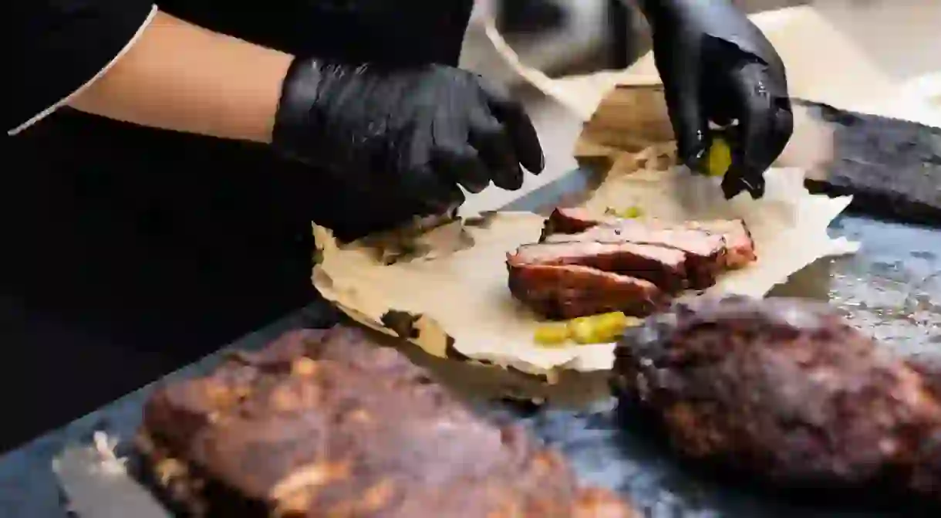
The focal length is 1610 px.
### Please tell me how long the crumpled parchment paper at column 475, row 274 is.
39.1 centimeters, roughly.

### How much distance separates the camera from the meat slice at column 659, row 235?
The depth is 115.6 centimeters.

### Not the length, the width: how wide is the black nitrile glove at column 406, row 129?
10.6 centimeters

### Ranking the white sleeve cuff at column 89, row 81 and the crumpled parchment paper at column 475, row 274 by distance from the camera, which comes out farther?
That's the crumpled parchment paper.

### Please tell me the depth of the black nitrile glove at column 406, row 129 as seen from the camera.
Somewhere near 108.1 centimeters.

